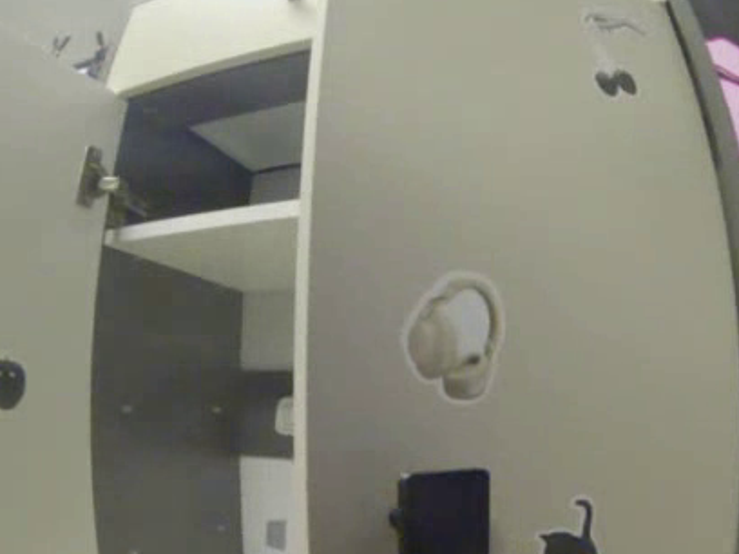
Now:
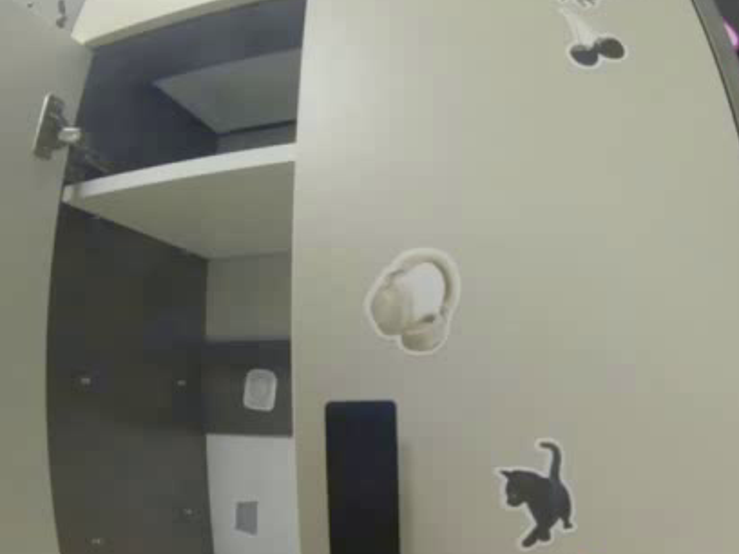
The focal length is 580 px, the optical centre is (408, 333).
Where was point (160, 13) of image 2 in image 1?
[188, 66]
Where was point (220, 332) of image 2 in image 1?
[254, 361]
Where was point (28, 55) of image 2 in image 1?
[66, 107]
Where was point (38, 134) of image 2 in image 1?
[80, 184]
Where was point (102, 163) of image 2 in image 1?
[141, 208]
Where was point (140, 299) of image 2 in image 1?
[178, 331]
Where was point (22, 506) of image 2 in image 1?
[67, 521]
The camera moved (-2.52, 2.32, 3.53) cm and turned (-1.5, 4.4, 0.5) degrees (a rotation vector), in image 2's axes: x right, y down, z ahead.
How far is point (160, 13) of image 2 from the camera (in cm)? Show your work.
In image 1: (188, 66)
Lens distortion: too large to triangulate
Depth by eye ≈ 38.1 cm
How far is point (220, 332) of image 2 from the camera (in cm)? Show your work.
In image 1: (254, 361)
Lens distortion: too large to triangulate
Depth by eye ≈ 67.3 cm
